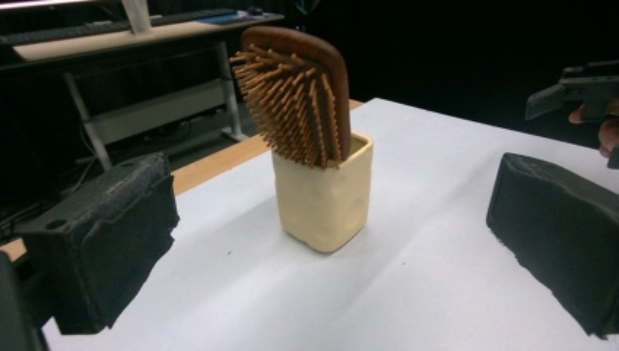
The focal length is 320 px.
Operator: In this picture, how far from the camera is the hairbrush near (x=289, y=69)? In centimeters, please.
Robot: Approximately 20.9 cm
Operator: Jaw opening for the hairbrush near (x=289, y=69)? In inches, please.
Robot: Approximately 3.0 in
